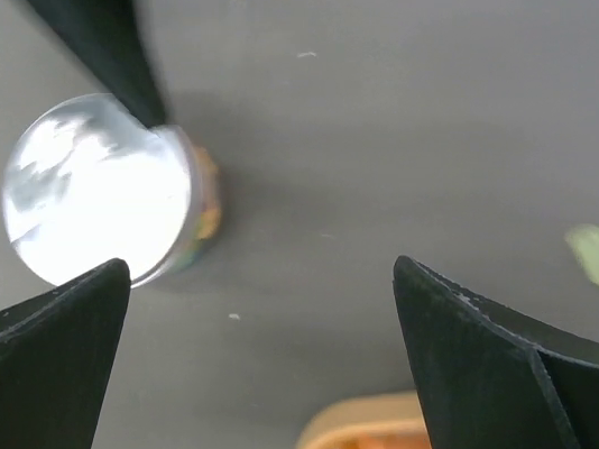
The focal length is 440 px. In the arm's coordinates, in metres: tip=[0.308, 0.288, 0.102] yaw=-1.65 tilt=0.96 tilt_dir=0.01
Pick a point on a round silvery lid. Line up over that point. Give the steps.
Round silvery lid: pixel (97, 183)
Where the gripper would land: (283, 261)
Gap right in the image ≈ -0.072 m
Gap up in the image ≈ 0.032 m
Image right, in the arm's axes = (cos(yaw), sin(yaw)) = (cos(-1.65), sin(-1.65)) = (-0.079, -0.997)
Image up, in the arm's axes = (-sin(yaw), cos(yaw)) = (0.997, -0.079)
Move = gap right * image right + gap up * image up = -0.072 * (-0.079, -0.997) + 0.032 * (0.997, -0.079) = (0.038, 0.069) m
New position = tip + move = (0.308, 0.288) + (0.038, 0.069) = (0.346, 0.357) m
Distance to move = sqrt(0.038^2 + 0.069^2) = 0.079 m
Already lined up (within 0.02 m)? 0.079 >= 0.02, so no
